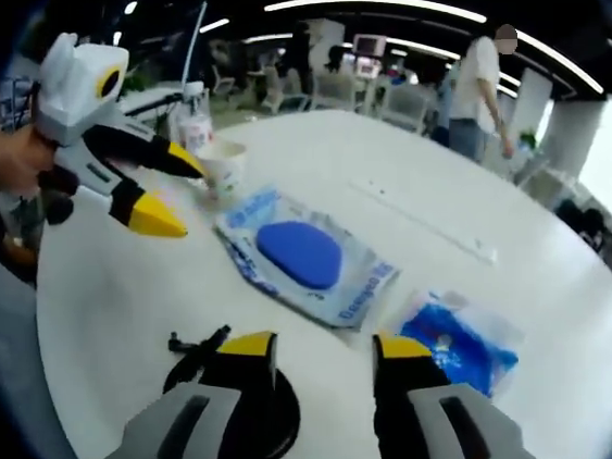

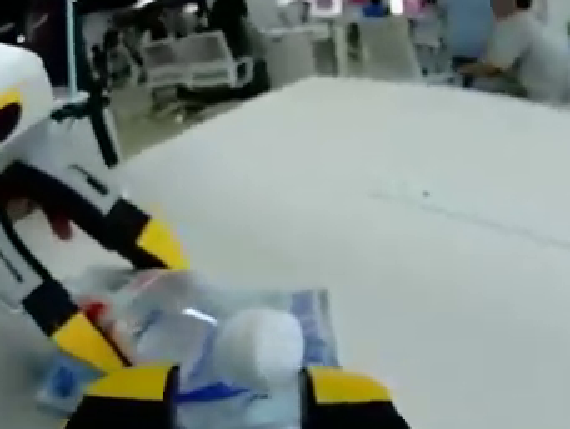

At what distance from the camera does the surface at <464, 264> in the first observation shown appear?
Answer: The distance from the camera to the surface at <464, 264> in the first observation shown is 0.273 metres.
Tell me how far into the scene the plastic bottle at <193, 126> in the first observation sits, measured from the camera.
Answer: The photo places the plastic bottle at <193, 126> in the first observation at a depth of 0.298 metres.
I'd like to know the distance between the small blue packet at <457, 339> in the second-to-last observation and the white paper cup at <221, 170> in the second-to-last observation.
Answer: The estimated distance from the white paper cup at <221, 170> in the second-to-last observation to the small blue packet at <457, 339> in the second-to-last observation is 0.329 metres.
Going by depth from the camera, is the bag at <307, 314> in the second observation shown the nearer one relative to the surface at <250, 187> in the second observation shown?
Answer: Yes
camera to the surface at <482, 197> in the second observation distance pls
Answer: Looking through the camera, the surface at <482, 197> in the second observation is about 0.375 metres away.
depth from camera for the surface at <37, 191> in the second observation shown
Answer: The surface at <37, 191> in the second observation shown lies at roughly 0.162 metres from the camera.
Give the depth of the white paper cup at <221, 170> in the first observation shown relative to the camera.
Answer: The depth at the white paper cup at <221, 170> in the first observation shown is 0.278 metres.
